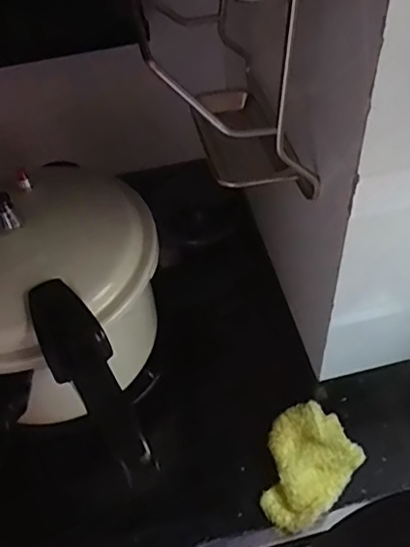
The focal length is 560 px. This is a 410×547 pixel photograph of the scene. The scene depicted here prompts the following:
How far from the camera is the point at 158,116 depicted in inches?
33.70

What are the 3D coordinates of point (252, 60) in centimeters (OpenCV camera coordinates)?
(5.2, -23.4, 60.6)

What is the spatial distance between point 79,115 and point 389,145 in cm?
55.0

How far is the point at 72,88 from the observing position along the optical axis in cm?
75.0

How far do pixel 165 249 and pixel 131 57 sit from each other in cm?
28.4

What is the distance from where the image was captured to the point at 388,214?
45.4 cm

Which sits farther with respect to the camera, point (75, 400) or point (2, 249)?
point (75, 400)

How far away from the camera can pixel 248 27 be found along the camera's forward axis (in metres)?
0.570

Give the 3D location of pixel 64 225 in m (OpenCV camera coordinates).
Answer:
(-0.137, -0.047, 0.541)

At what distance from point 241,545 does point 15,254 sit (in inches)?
15.30

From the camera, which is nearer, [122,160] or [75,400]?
[75,400]

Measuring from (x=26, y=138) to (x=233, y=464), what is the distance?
556 mm

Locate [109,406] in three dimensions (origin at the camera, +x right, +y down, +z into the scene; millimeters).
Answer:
(-111, 154, 659)

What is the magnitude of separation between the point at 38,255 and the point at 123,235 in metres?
0.081

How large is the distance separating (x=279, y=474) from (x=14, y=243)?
0.381 meters

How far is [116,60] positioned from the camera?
0.709 m

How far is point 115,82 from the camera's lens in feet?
2.485

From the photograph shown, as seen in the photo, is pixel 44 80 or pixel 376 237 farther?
pixel 44 80

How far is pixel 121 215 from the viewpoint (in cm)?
54.2

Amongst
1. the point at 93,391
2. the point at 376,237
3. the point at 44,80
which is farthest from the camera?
the point at 44,80

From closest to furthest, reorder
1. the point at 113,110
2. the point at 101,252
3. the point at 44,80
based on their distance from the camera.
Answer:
the point at 101,252 < the point at 44,80 < the point at 113,110

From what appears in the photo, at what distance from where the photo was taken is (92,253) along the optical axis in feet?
1.725

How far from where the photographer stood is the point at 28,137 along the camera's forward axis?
84.2 centimetres
